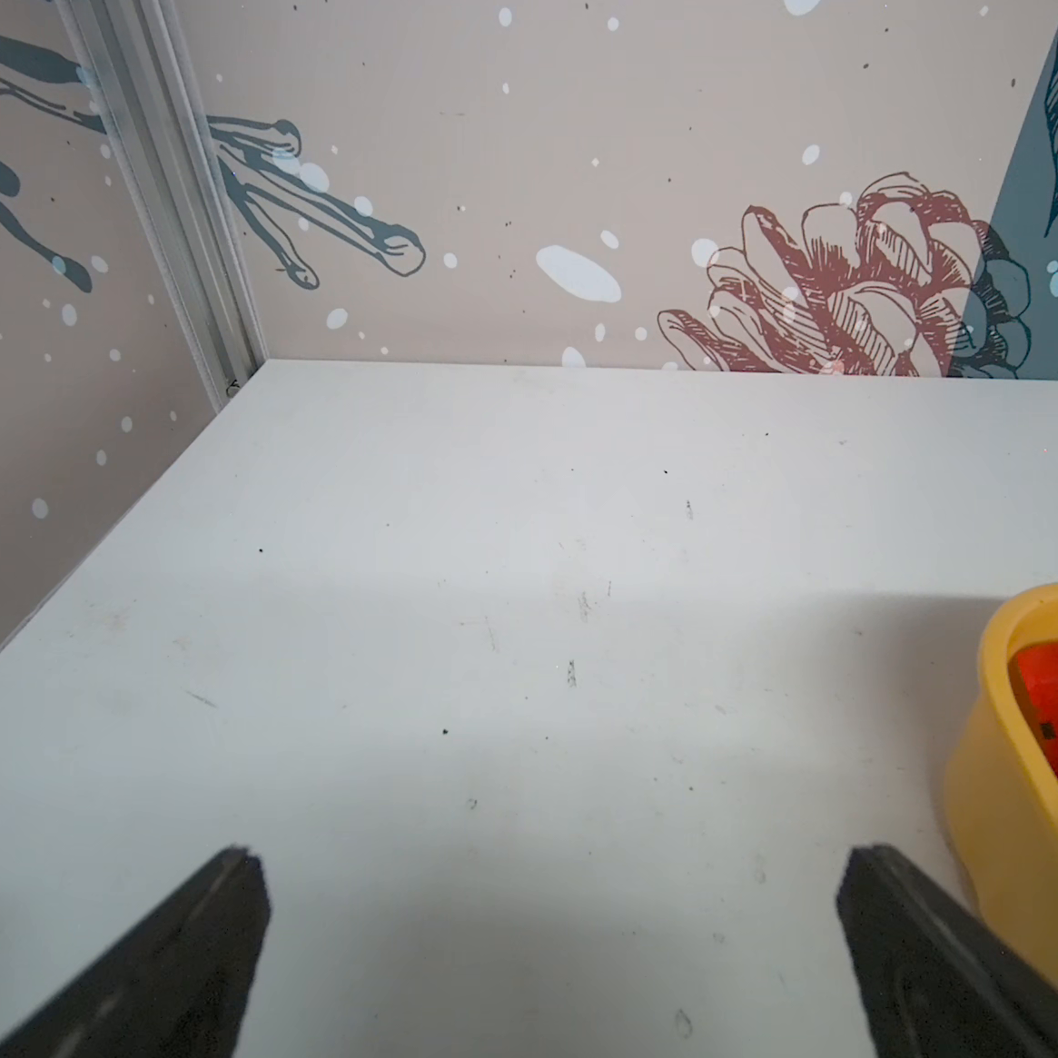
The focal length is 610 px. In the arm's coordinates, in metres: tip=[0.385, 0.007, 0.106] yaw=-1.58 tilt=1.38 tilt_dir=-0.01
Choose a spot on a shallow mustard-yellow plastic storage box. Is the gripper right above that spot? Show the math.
Shallow mustard-yellow plastic storage box: at (1049, 912)
Where the gripper would land: (562, 1055)
Offset right in the image ~ 0.111 m
Offset up in the image ~ 0.013 m
Image right, in the arm's axes = (cos(yaw), sin(yaw)) = (cos(-1.58), sin(-1.58)) = (-0.009, -1.000)
Image up, in the arm's axes = (-sin(yaw), cos(yaw)) = (1.000, -0.009)
Move = offset right * image right + offset up * image up = 0.111 * (-0.009, -1.000) + 0.013 * (1.000, -0.009) = (0.012, -0.111) m
New position = tip + move = (0.385, 0.007) + (0.012, -0.111) = (0.397, -0.104) m
Distance to move = sqrt(0.012**2 + (-0.111)**2) = 0.112 m
Lined up (within 0.02 m)? 0.112 >= 0.02, so no
